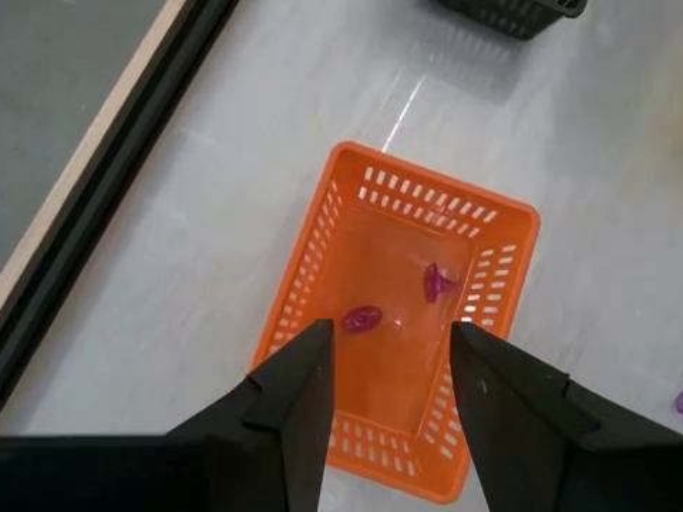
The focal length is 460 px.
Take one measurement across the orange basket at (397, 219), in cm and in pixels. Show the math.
Actual span: about 15.1 cm
Opposite edges: (341, 467), (445, 176)
Span in pixels = sqrt((445 - 341)^2 + (467 - 176)^2) = 309 px
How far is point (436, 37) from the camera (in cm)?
30.9
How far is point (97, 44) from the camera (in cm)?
118.7
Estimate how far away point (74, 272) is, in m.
0.277
